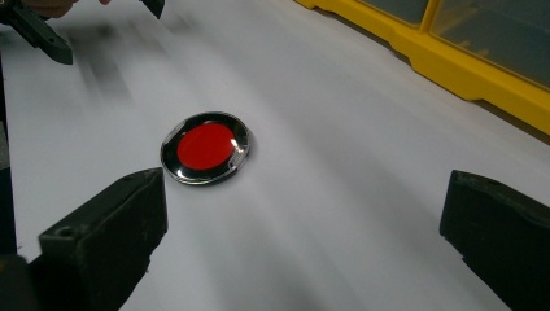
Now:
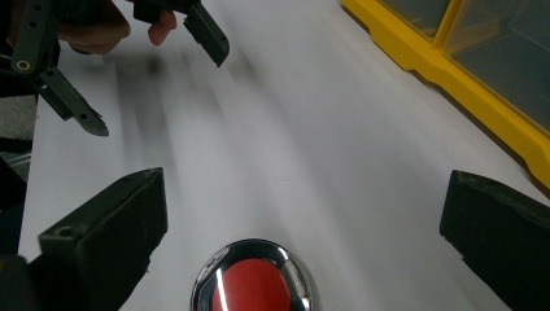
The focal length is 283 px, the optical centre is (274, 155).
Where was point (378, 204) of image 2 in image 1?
[292, 88]
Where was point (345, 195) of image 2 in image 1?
[268, 86]
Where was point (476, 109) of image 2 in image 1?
[355, 22]
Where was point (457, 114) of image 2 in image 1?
[346, 32]
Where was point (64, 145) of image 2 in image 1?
[29, 93]
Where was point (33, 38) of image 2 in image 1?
out of view
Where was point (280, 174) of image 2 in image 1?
[218, 82]
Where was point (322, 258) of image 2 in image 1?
[253, 123]
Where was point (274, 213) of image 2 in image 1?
[215, 105]
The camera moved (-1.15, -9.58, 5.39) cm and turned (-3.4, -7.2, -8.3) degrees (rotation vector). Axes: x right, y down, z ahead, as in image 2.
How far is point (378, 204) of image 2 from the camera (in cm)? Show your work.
In image 1: (292, 88)
Lens distortion: small
Without the rotation = (292, 88) rotated by (3.4, 7.2, 8.3) degrees = (340, 75)
Disparity in y = 75 - 204 = -129 px
Pixels from centre = 75 - 155 = -80 px
Depth = (focal length * move down - pixels from centre * move ahead) / disparity = (283 * (-9.58) - (-80) * 5.39) / (-129) = (-2711.14 - (-431.2)) / (-129) = -2279.94 / (-129) = 17.7 cm
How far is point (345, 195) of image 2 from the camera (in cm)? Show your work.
In image 1: (268, 86)
Lens distortion: small
Without the rotation = (268, 86) rotated by (3.4, 7.2, 8.3) degrees = (315, 70)
Disparity in y = 70 - 195 = -125 px
Pixels from centre = 70 - 155 = -85 px
Depth = (focal length * move down - pixels from centre * move ahead) / disparity = (283 * (-9.58) - (-85) * 5.39) / (-125) = (-2711.14 - (-458.15)) / (-125) = -2252.99 / (-125) = 18.0 cm
